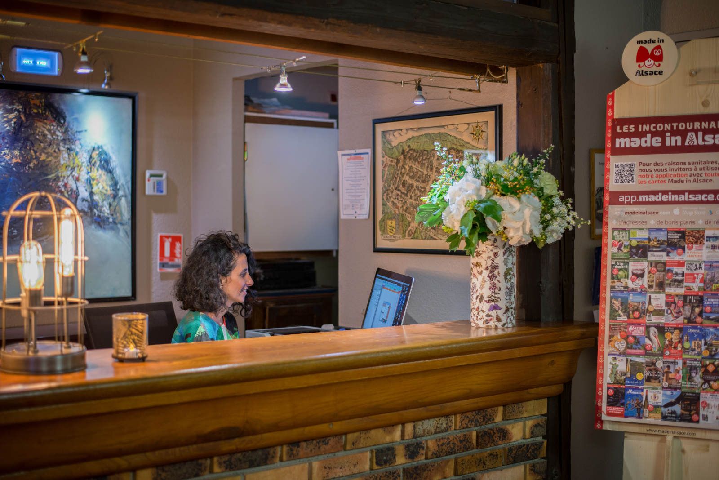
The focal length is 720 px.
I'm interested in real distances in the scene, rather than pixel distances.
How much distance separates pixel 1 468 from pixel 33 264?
1.64 ft

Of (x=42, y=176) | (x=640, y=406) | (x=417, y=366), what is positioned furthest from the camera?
(x=42, y=176)

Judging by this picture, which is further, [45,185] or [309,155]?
[309,155]

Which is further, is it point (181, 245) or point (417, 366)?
point (181, 245)

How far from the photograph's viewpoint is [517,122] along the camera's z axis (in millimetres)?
3156

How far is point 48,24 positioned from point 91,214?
1275 mm

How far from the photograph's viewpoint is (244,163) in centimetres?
531

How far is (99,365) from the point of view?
198 centimetres

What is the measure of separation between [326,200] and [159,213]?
4.95 feet

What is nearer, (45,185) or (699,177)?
(699,177)

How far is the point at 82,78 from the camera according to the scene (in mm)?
4871

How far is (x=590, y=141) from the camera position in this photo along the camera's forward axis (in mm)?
3385

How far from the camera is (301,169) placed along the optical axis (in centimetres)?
598

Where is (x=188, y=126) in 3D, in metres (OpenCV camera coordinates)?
(-1.27, -0.84, 5.31)

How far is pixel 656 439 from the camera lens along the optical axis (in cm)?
288

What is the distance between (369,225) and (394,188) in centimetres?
29

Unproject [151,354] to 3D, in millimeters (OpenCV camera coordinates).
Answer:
(-625, 345, 2162)

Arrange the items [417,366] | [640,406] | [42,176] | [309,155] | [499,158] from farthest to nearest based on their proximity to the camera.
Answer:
[309,155] → [42,176] → [499,158] → [640,406] → [417,366]

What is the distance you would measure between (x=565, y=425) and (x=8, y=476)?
7.11 ft

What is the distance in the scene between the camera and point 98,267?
4918mm

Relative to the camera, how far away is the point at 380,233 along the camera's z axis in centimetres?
402

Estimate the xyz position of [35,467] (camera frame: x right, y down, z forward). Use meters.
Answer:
(-0.80, 0.56, 1.79)

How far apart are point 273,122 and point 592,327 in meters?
3.51
